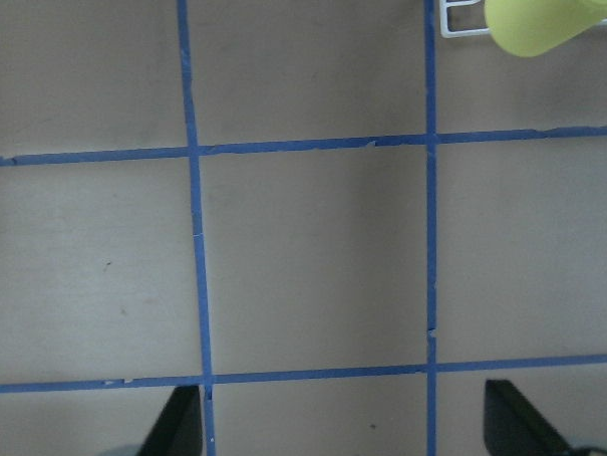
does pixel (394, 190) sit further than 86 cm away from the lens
no
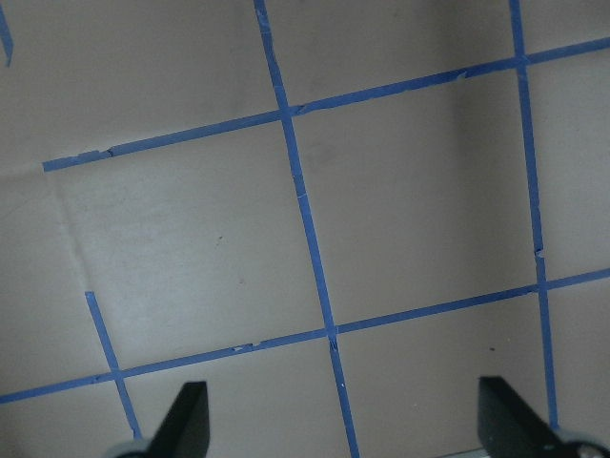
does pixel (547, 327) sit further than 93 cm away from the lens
no
